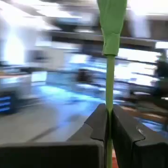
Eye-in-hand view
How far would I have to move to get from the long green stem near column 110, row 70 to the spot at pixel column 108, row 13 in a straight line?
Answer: A string stretched from the long green stem near column 110, row 70 to the spot at pixel column 108, row 13 would measure 0.1ft.
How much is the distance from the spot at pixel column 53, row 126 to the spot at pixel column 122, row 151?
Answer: A straight line from the spot at pixel column 53, row 126 to the spot at pixel column 122, row 151 would be 10.1ft long.
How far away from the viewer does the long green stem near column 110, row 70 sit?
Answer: Relative to the camera, the long green stem near column 110, row 70 sits at a depth of 0.3ft.
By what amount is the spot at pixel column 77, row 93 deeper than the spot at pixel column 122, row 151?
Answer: With the spot at pixel column 122, row 151 set to zero depth, the spot at pixel column 77, row 93 sits at 14.7ft.
